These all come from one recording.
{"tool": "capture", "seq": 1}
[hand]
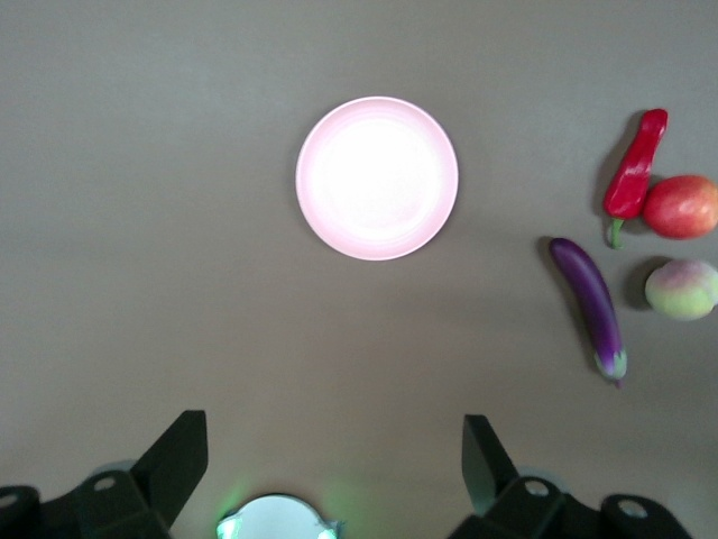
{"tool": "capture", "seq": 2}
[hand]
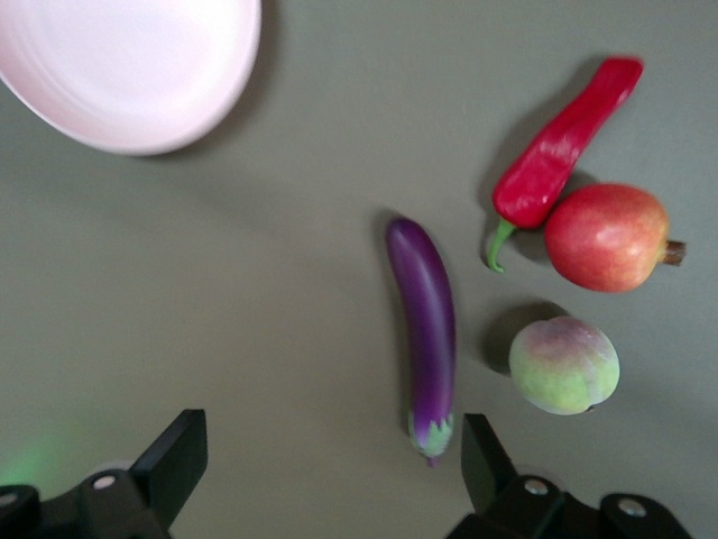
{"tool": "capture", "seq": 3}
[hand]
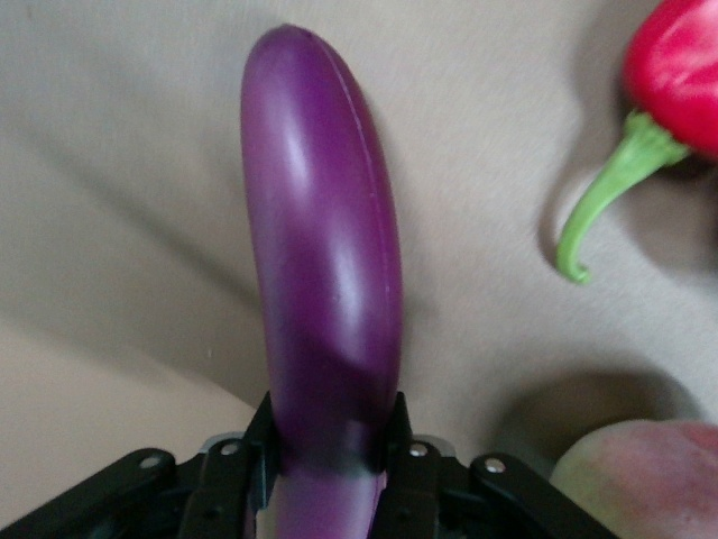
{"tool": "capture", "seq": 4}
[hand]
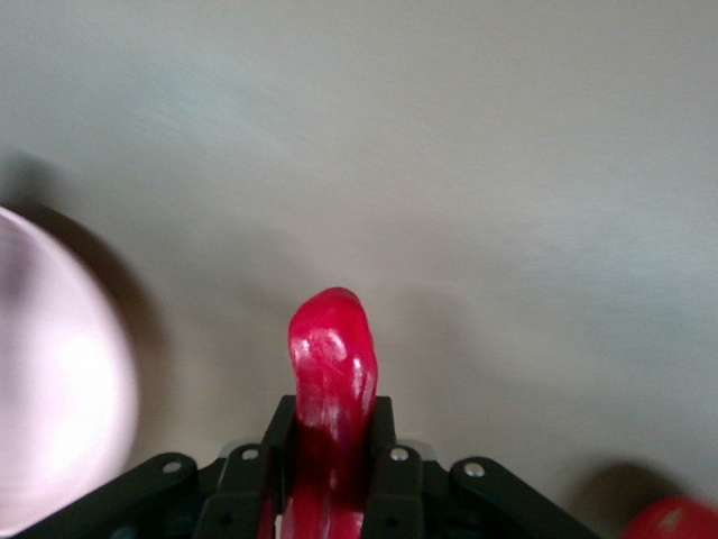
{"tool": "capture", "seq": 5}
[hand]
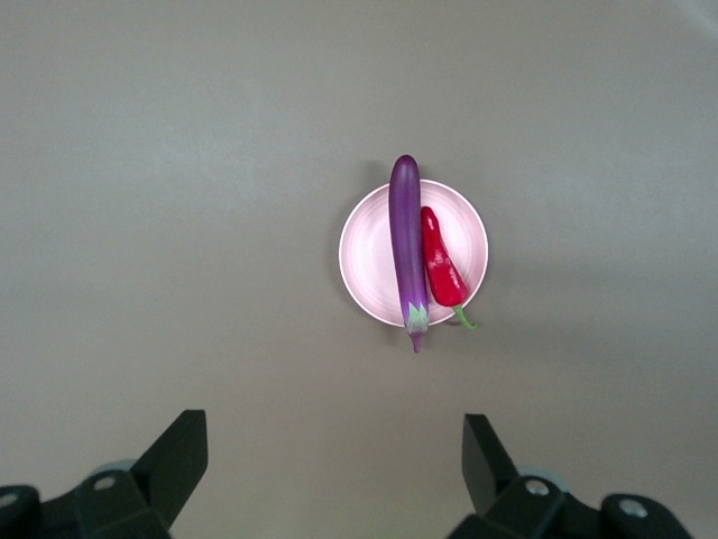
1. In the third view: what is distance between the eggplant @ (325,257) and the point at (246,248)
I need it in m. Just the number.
0.051
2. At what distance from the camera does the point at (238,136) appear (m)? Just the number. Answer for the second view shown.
0.334
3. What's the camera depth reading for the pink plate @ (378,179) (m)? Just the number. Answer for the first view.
0.552
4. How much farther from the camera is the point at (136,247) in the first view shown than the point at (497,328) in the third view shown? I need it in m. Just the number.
0.438
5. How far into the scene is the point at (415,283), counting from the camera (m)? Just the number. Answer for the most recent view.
0.552
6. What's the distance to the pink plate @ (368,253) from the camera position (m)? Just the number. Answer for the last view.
0.591
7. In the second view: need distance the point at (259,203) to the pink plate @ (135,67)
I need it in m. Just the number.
0.129
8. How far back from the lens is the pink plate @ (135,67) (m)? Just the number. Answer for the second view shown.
0.311
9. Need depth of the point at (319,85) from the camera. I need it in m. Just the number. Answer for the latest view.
0.568
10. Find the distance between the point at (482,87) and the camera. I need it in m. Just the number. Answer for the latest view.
0.570
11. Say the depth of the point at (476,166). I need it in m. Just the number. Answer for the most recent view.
0.586
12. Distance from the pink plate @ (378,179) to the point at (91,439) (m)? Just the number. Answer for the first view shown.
0.592
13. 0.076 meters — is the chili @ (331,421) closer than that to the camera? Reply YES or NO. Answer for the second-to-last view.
NO
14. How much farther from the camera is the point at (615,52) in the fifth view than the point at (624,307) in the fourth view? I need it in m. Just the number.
0.343
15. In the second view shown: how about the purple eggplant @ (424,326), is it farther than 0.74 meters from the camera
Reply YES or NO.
NO
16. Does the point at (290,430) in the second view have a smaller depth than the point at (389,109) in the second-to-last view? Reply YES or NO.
NO
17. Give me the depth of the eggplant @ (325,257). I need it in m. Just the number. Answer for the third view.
0.103
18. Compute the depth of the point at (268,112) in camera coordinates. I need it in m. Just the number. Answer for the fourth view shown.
0.218
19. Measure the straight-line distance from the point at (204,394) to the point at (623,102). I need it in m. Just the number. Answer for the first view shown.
0.691
